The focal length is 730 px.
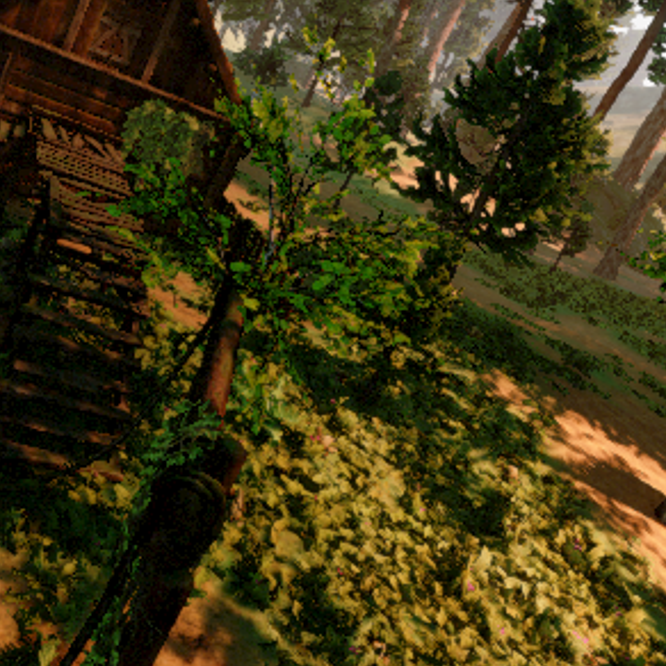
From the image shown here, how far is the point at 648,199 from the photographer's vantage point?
39.0 meters

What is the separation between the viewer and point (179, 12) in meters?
16.7

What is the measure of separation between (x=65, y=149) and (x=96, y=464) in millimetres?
7945

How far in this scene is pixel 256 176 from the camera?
29982mm

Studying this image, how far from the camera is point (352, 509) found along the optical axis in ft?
36.2

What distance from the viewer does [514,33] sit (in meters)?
40.7

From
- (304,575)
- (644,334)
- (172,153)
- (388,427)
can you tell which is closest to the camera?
(304,575)

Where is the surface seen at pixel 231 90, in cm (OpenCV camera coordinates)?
(-261, -623, 1769)

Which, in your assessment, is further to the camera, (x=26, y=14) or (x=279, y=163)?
(x=26, y=14)

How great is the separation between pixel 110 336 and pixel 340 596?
13.8ft

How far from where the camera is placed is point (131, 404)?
10297mm

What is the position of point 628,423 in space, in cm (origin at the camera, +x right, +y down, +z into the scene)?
(706, 195, 1991)

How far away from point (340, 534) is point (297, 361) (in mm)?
4399

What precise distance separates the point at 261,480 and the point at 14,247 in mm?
6228

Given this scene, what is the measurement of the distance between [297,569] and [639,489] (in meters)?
9.78

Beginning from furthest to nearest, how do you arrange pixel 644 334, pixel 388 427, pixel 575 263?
pixel 575 263 → pixel 644 334 → pixel 388 427

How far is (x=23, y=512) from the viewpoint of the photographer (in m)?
7.98

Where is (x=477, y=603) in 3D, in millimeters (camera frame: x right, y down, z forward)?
(1743, 3326, 10572)

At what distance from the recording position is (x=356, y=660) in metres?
8.59

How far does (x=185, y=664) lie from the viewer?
757cm

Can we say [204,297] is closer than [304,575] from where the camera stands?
No

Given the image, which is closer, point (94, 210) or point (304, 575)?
point (304, 575)

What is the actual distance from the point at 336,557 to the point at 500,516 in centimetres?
407
